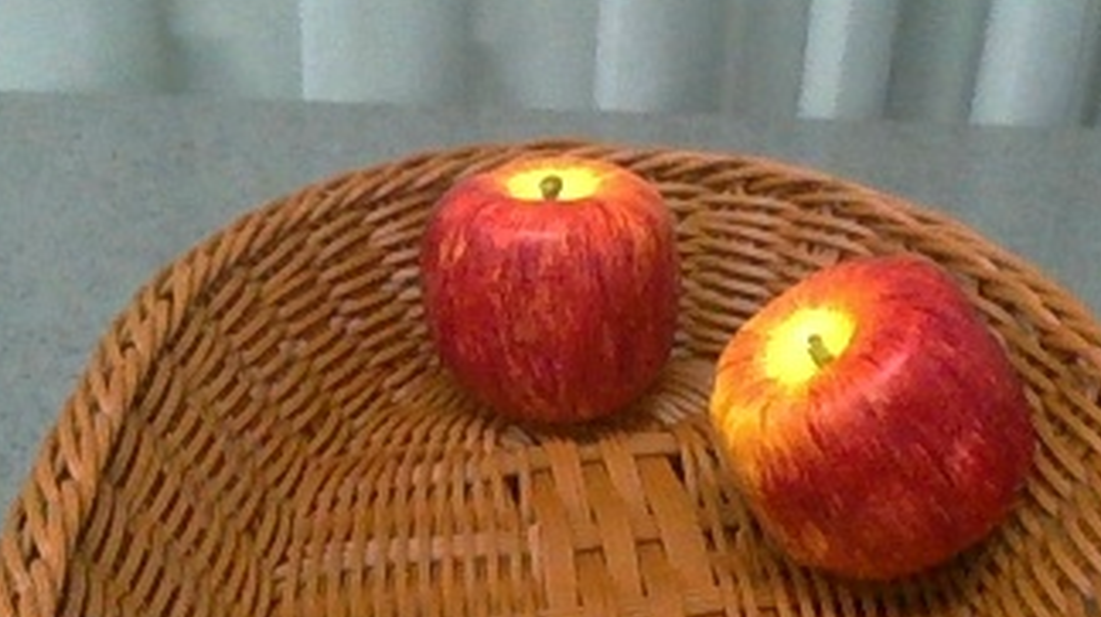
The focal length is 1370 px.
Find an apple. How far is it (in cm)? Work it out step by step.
Position in the image: (870, 417)
Opposite edges: (792, 286), (951, 552)
Apparent size = sqrt((951 - 792)^2 + (552 - 286)^2) = 310 px
Real size: about 6.8 cm
Distance from the camera = focal length * real size / apparent size = 1370 * 6.8 / 310 = 30.1 cm
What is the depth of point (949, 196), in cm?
58.4
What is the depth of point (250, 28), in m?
0.678
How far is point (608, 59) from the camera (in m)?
0.659
